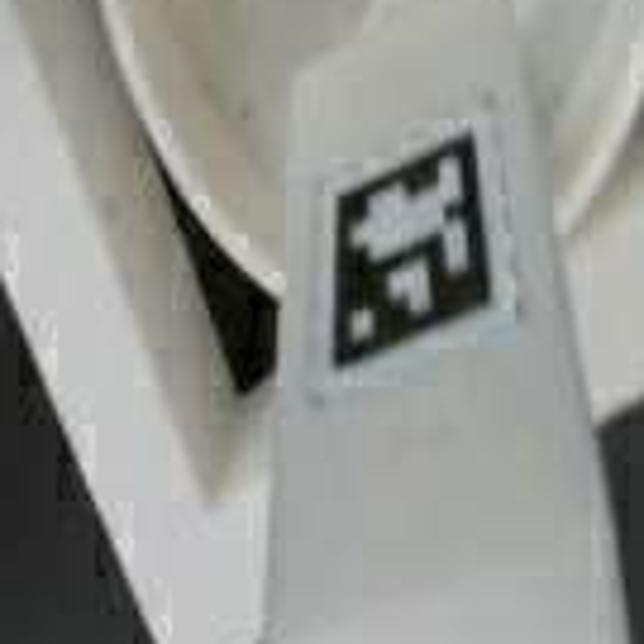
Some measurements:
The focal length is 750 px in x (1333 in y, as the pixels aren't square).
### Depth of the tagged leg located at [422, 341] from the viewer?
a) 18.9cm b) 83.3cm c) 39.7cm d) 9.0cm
d)

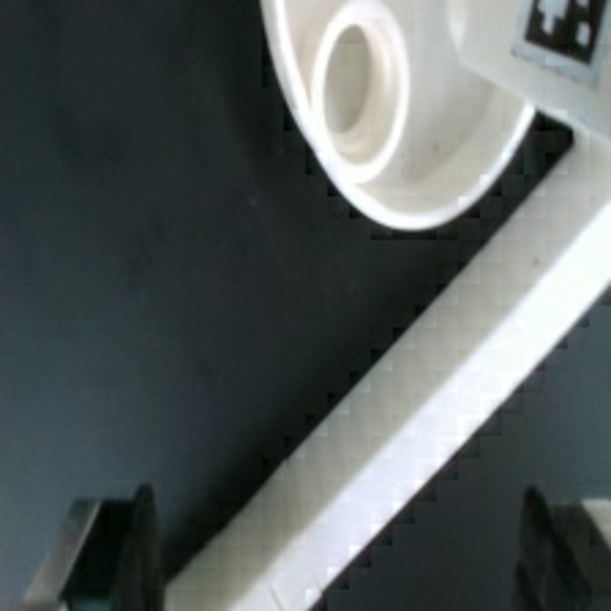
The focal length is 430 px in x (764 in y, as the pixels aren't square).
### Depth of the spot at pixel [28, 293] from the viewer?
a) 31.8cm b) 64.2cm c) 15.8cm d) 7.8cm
c)

